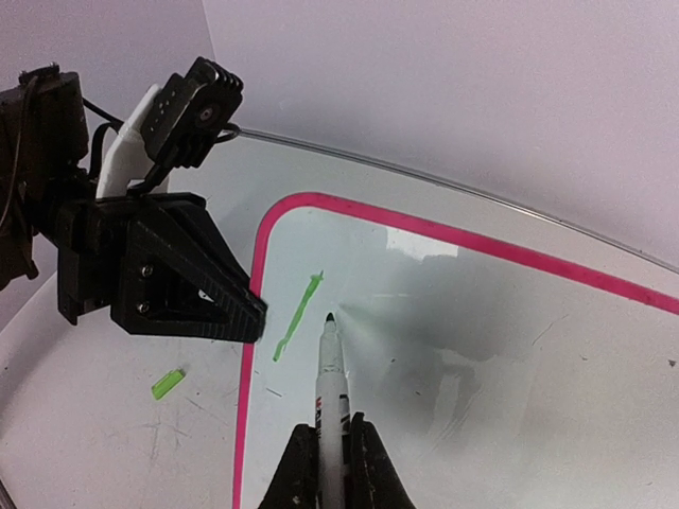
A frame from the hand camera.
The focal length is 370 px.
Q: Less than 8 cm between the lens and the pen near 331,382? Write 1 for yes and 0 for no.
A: 0
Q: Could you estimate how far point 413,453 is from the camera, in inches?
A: 6.0
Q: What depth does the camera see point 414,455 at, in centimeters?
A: 15.1
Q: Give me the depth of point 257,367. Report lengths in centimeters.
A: 17.5
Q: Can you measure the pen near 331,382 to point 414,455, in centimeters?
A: 8.0
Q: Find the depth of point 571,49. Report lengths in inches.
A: 13.3
